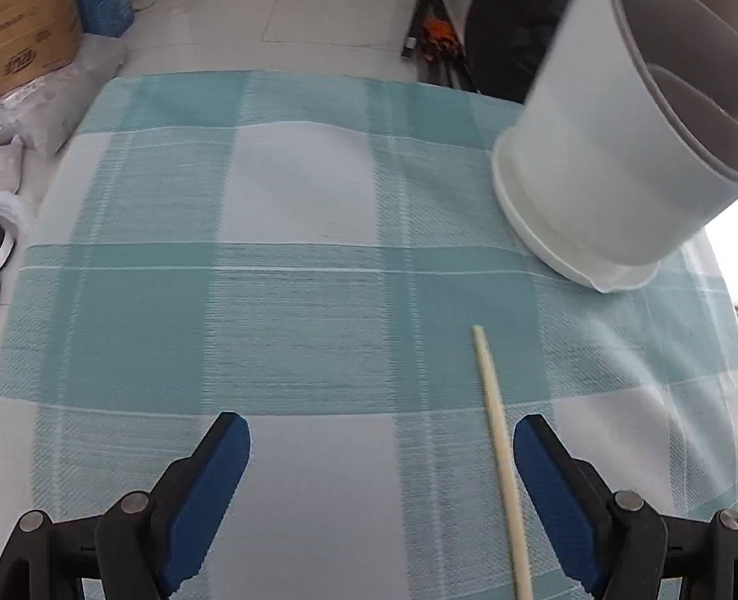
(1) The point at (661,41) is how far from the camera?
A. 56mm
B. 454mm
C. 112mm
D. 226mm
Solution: C.
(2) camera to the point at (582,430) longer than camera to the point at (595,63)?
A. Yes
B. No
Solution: A.
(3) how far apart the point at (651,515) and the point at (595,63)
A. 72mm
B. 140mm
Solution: B.
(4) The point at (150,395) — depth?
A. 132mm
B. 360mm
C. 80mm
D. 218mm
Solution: A.
